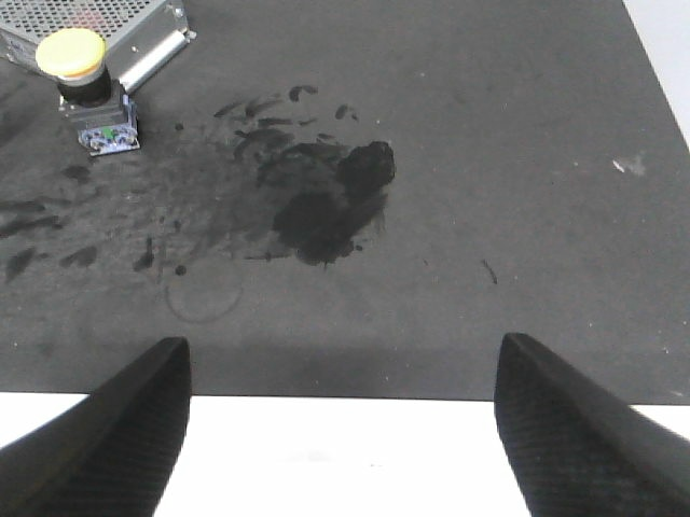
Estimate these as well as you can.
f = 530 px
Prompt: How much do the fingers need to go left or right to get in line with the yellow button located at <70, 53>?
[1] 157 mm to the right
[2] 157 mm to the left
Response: 2

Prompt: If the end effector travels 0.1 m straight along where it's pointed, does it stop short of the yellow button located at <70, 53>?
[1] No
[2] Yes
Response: 2

